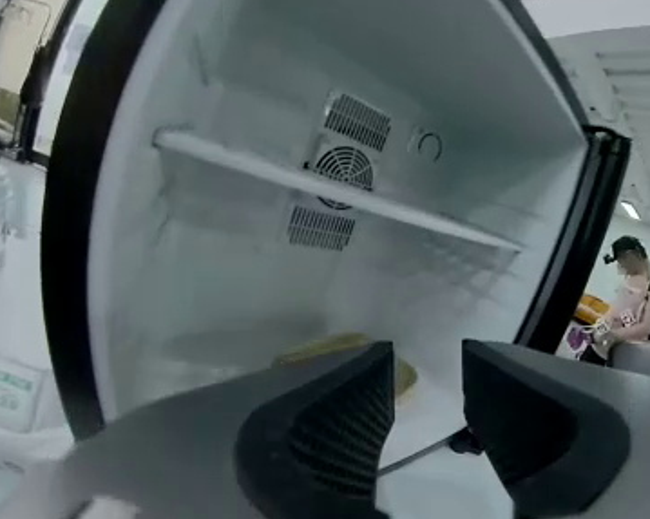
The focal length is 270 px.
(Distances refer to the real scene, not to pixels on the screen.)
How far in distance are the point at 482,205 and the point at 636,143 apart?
10.467 ft

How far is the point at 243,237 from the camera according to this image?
1.080 ft

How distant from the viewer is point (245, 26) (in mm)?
206

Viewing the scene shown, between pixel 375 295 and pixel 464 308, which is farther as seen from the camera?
pixel 375 295

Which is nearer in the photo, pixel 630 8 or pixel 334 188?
pixel 334 188

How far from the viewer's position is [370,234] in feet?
1.287

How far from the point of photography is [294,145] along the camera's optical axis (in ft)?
0.993

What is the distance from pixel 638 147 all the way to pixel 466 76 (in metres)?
3.364

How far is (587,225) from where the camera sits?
0.213 m

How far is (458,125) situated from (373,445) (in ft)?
1.270

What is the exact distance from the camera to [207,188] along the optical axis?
29.3cm

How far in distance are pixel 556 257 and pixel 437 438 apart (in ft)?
0.871

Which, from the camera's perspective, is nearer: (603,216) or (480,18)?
(480,18)

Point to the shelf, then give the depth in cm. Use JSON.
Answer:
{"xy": [334, 192], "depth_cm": 16.3}

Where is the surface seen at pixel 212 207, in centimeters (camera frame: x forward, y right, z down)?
(30.2, -12.2, -5.3)

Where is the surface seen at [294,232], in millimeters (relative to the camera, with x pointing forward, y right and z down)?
(349, -38, -33)

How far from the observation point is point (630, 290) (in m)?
0.972

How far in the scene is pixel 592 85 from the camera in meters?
1.112
